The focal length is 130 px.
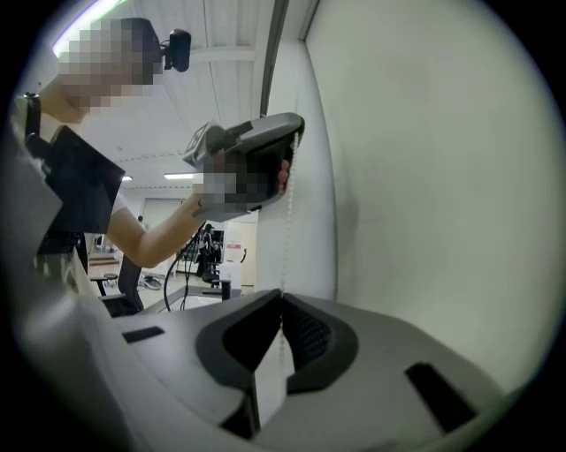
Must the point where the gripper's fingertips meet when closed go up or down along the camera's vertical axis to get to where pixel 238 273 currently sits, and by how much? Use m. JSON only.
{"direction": "down", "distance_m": 0.543}

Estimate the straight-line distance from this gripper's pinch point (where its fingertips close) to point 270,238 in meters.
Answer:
0.127

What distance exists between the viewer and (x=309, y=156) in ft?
0.842

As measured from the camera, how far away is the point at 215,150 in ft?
0.510

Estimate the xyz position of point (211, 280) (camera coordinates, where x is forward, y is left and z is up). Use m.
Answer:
(1.996, 1.210, -0.931)

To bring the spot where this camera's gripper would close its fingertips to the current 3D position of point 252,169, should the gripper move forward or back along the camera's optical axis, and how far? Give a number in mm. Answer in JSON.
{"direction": "forward", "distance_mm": 71}

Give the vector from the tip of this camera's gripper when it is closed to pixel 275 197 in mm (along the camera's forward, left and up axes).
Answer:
(90, 5, 94)

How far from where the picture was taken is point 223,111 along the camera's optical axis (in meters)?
1.353

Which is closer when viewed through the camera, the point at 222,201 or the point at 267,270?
the point at 222,201

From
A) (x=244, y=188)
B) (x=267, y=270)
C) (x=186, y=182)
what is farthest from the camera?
(x=186, y=182)

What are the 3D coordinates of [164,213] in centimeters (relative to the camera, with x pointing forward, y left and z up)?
(343.0, 383.3, 38.1)

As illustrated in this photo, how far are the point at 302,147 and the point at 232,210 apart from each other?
0.671 ft

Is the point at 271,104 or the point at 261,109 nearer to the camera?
the point at 271,104

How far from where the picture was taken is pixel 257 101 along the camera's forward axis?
1126 millimetres

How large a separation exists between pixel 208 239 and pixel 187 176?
1820 millimetres

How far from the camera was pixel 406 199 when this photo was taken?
12.3 cm

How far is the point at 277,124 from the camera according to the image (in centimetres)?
13.1

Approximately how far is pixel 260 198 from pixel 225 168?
0.062 meters

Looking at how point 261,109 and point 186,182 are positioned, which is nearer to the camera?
point 261,109

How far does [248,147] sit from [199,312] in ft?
0.575

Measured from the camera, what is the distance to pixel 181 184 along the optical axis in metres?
3.319

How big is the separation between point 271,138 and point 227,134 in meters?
0.064

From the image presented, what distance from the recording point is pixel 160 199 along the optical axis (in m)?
3.485

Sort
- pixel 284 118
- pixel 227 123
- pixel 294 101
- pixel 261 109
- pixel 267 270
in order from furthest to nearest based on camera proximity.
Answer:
pixel 227 123, pixel 261 109, pixel 294 101, pixel 267 270, pixel 284 118

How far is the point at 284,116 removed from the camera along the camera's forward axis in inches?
5.10

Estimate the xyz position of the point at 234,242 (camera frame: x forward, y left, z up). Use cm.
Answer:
(160.6, 61.2, -21.6)

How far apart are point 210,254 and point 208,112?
3.311 meters
